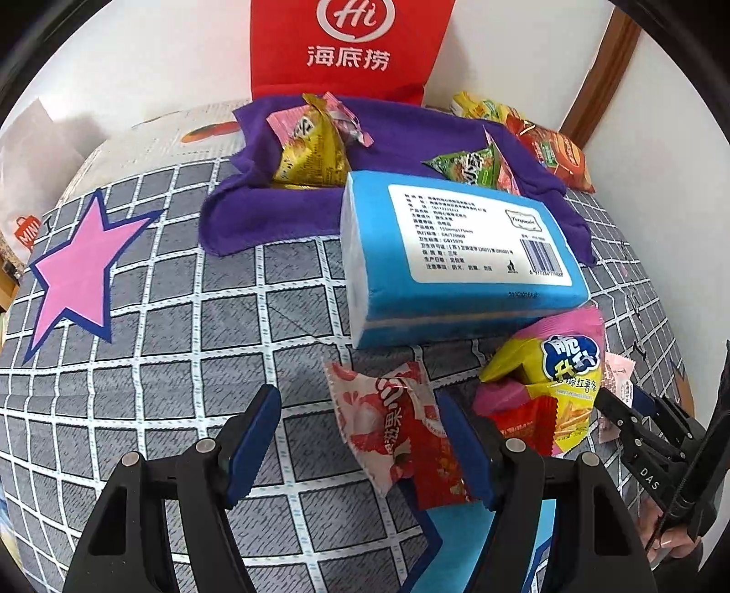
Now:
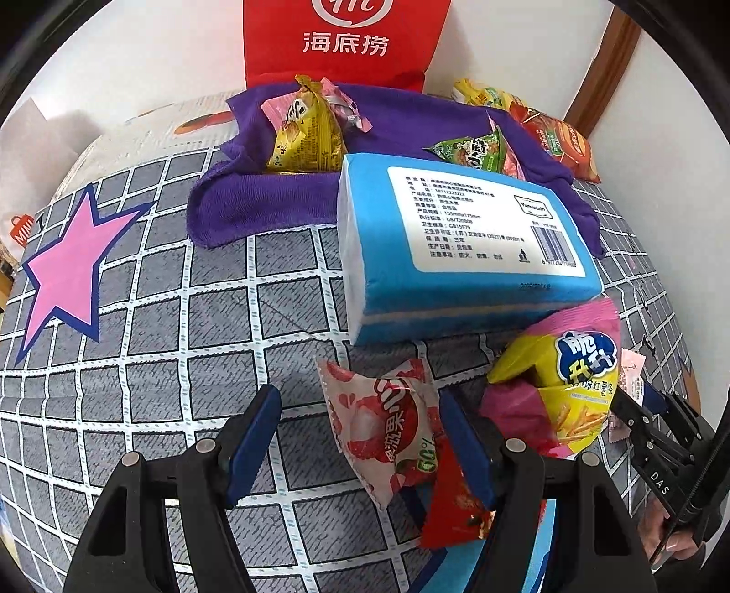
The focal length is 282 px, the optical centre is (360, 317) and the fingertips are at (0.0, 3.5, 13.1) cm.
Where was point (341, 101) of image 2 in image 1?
[344, 116]
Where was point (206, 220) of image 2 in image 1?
[217, 229]
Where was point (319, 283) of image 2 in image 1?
[323, 291]
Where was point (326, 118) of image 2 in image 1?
[331, 135]
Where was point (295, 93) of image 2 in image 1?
[301, 109]
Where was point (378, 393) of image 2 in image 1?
[378, 391]
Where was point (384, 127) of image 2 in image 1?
[386, 140]
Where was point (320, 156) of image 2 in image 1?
[325, 171]
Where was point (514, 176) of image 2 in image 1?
[508, 189]
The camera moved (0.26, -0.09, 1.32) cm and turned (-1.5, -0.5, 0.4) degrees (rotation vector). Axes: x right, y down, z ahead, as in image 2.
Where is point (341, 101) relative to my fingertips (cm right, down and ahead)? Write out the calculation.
Match in image 1: (344, 116)
Lens distortion: too large to triangulate
Estimated depth ~ 19.1 cm
Right of the camera ~ -1.6 cm
Down from the camera ~ -18.8 cm
Offset = (right, down, depth) - fingertips = (-1.6, -18.8, 19.1) - (0.0, 3.5, 13.1) = (-1.6, -22.3, 6.0) cm
Would the fingertips close on that exact spot? no
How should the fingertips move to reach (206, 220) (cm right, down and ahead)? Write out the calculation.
Match in image 1: (217, 229)
Lens distortion: too large to triangulate
Estimated depth ~ 14.8 cm
Right of the camera ~ -9.5 cm
Down from the camera ~ -6.0 cm
Offset = (right, down, depth) - fingertips = (-9.5, -6.0, 14.8) - (0.0, 3.5, 13.1) = (-9.5, -9.5, 1.7) cm
Would the fingertips close on that exact spot? no
